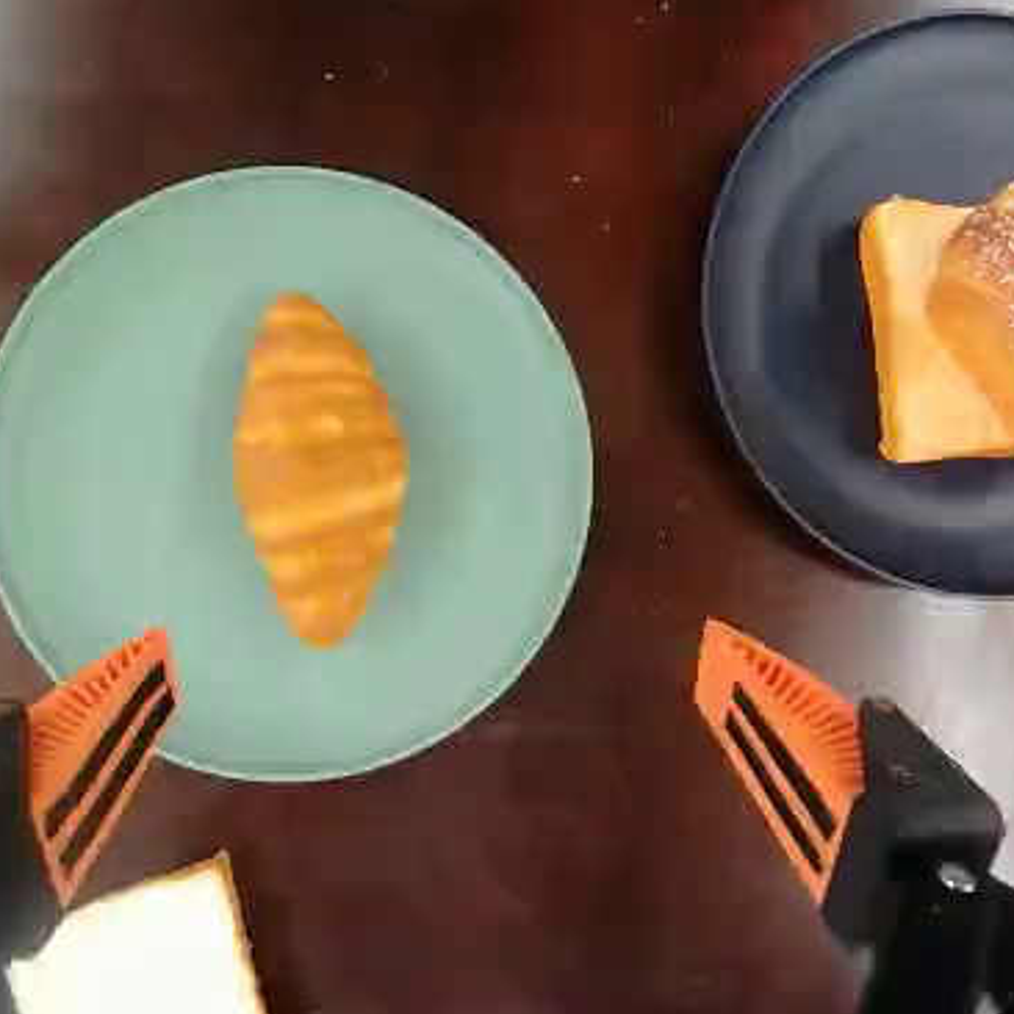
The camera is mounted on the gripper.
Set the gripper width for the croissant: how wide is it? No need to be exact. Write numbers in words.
Seven centimetres
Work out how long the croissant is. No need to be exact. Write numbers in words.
Fourteen centimetres
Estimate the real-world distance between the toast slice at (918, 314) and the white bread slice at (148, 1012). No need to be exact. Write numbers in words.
Forty-three centimetres
